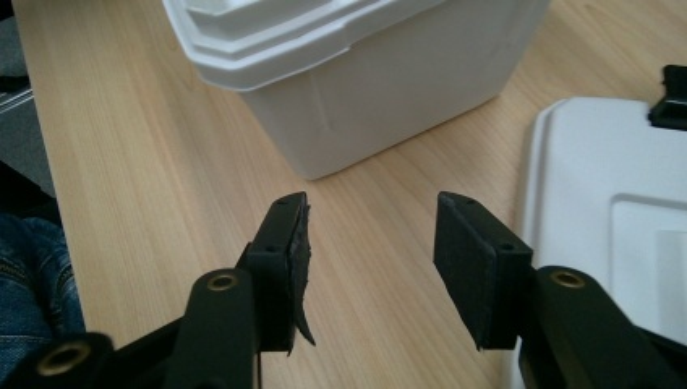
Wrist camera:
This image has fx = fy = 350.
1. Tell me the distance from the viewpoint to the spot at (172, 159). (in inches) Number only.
10.3
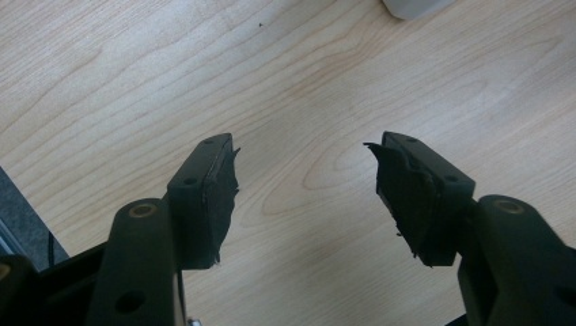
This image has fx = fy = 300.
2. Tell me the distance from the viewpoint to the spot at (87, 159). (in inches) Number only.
7.1
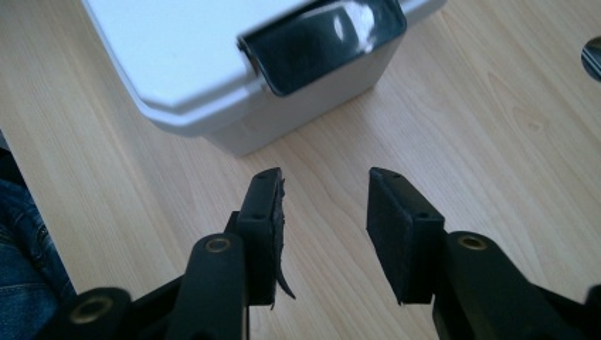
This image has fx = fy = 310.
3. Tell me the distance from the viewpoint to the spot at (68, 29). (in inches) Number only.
12.1
